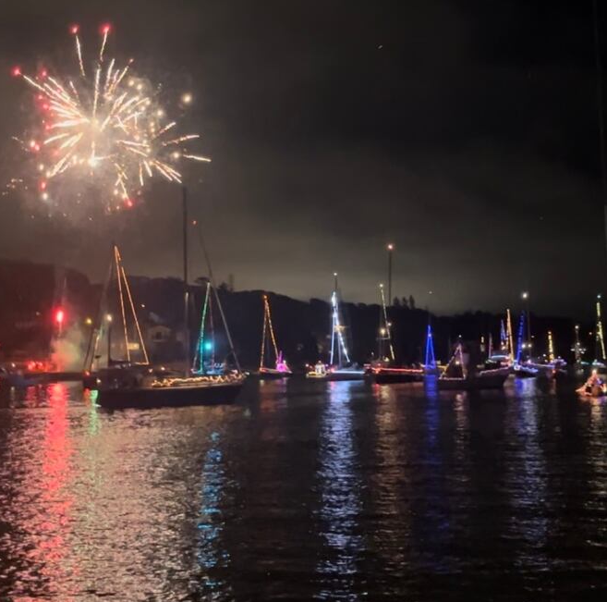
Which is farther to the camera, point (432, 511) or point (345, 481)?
point (345, 481)

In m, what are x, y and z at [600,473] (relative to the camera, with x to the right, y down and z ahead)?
(6.75, 3.94, 19.59)

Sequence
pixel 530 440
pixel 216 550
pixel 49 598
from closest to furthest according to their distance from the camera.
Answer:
pixel 49 598, pixel 216 550, pixel 530 440

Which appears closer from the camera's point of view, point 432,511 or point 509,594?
point 509,594

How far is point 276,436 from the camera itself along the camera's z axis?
2910 cm

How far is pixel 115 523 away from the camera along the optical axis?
44.2 feet

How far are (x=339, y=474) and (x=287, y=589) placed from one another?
372 inches

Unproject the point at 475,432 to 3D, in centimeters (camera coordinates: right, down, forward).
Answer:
(613, 468, 3058)

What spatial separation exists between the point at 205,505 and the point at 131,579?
5.01 m

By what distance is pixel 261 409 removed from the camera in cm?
4514

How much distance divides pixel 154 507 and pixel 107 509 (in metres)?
0.81

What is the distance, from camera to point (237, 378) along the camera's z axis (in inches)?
2071

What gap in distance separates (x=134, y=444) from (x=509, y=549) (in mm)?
16611

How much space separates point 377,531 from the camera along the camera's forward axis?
13.0 metres

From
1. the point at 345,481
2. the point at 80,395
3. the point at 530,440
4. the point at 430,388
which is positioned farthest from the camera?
the point at 430,388

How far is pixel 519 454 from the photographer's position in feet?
76.8

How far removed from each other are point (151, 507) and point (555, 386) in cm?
6678

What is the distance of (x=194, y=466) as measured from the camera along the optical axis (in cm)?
2053

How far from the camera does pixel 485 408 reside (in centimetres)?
4583

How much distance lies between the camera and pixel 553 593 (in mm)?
9587

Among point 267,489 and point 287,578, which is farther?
point 267,489

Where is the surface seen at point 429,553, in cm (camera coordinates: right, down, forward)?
(168, 337, 1148)

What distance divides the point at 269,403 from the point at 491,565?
40.4 m
